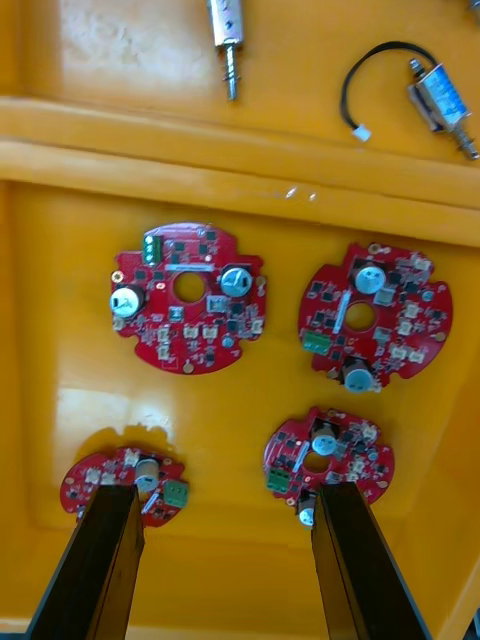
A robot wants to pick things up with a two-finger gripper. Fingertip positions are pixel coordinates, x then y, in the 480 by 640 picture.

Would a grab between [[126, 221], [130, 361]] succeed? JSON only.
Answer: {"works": true}

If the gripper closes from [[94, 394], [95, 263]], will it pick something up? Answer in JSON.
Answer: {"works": false, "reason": "misses"}

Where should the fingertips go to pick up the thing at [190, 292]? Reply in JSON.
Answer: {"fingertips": [[137, 363], [149, 222]]}

